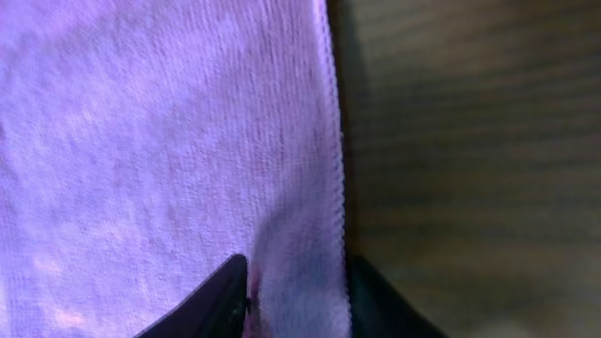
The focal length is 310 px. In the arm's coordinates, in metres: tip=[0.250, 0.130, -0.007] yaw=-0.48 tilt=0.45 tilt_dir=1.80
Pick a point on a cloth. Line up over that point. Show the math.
Cloth: pixel (172, 167)
Where the gripper would land: (303, 270)
Offset right in the image ≈ -0.056 m
Offset up in the image ≈ 0.033 m
Image right, in the arm's axes = (cos(yaw), sin(yaw)) = (cos(-0.48), sin(-0.48)) = (0.887, -0.462)
Image up, in the arm's axes = (-sin(yaw), cos(yaw)) = (0.462, 0.887)
Move = offset right × image right + offset up × image up = -0.056 × (0.887, -0.462) + 0.033 × (0.462, 0.887) = (-0.034, 0.055) m
Target = tip + move = (0.250, 0.130) + (-0.034, 0.055) = (0.216, 0.185) m
Length of the move = √((-0.034)² + 0.055²) = 0.065 m
Lined up before the move (within 0.02 m)? 0.065 ≥ 0.02, so no
